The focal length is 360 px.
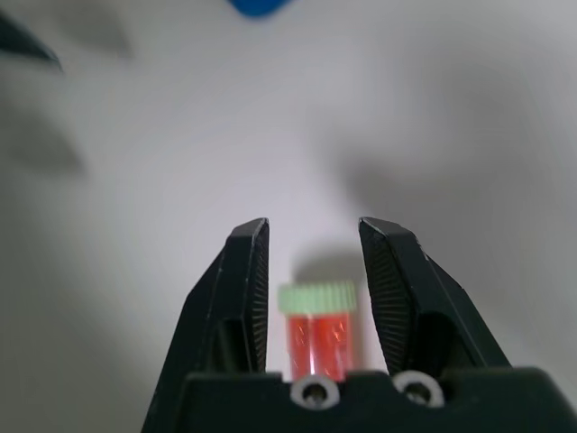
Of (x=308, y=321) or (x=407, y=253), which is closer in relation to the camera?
(x=407, y=253)

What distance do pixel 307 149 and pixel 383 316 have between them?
0.109 meters

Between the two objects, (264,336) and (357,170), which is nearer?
(264,336)

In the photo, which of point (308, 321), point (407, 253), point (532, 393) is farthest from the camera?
point (308, 321)

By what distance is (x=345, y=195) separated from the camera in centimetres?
16.7

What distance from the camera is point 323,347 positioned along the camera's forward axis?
14.4 centimetres

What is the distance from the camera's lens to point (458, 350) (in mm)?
61

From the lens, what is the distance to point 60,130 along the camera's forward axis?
192 millimetres

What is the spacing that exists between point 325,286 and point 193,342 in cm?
8.7

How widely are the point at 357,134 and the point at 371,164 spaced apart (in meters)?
0.016

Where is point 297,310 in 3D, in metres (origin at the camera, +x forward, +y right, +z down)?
(0.142, 0.005, 0.038)

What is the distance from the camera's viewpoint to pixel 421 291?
6.6 cm

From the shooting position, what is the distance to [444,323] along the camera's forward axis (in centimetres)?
6.3

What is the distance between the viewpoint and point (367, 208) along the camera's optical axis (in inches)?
6.46

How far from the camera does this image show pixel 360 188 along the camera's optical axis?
16.6 cm

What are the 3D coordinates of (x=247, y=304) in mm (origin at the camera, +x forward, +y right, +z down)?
(65, -7, 16)

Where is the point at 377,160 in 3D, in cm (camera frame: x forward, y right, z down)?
(16.5, 4.3, -2.6)

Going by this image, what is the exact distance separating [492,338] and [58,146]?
21.3 centimetres

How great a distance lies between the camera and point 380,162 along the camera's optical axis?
0.540 feet

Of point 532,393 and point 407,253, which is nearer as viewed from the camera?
point 532,393

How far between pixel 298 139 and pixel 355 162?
0.030 meters

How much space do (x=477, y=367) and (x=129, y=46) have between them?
0.217 m

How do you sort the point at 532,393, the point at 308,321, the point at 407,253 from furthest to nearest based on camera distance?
the point at 308,321 → the point at 407,253 → the point at 532,393
